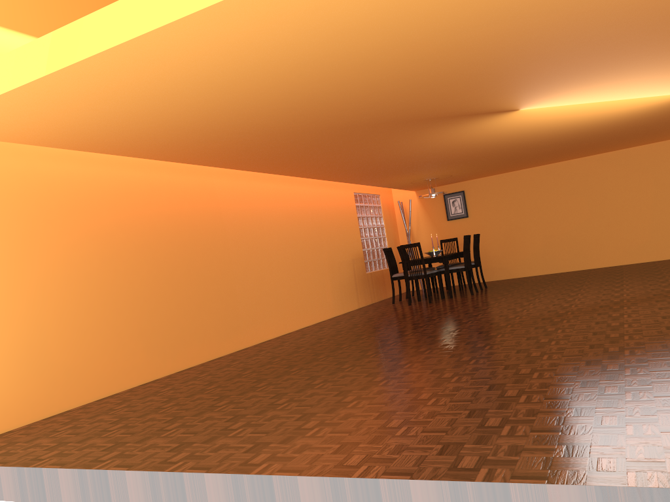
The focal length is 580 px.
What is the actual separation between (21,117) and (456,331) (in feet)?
11.3

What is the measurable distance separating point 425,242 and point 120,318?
6490 millimetres

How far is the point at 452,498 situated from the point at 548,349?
1.96 metres

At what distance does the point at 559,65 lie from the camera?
3.59m

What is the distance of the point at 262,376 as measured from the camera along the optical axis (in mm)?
4093

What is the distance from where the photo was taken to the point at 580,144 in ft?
24.3

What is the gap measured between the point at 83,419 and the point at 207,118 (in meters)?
2.01

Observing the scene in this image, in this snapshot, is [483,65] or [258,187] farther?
[258,187]

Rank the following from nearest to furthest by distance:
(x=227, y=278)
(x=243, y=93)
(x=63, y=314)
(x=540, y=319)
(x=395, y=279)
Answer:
(x=243, y=93) < (x=63, y=314) < (x=540, y=319) < (x=227, y=278) < (x=395, y=279)

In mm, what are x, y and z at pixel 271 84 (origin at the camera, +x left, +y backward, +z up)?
(337, -3101, 890)

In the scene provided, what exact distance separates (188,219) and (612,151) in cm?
655

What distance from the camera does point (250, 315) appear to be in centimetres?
599

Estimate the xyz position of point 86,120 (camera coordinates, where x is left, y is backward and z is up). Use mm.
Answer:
(1383, -3224, 725)

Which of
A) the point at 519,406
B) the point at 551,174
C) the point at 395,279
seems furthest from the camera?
the point at 551,174

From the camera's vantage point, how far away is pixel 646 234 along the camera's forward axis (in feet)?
28.1

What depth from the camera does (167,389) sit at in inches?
165

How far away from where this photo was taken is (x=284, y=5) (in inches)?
86.4

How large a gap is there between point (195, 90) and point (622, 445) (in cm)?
248

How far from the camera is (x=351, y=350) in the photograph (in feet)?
15.2

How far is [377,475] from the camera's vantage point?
1935 millimetres

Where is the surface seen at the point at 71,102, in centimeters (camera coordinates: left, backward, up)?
(132, -290, 74)

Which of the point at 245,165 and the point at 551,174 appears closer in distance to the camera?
the point at 245,165

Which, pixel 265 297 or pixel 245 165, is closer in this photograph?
pixel 245 165
